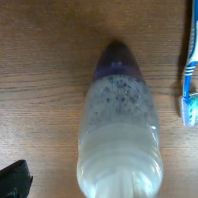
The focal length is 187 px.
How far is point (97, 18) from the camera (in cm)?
17.0
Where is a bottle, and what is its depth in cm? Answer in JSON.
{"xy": [117, 126], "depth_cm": 8.6}
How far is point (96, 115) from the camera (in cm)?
9.3
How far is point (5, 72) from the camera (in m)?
0.191
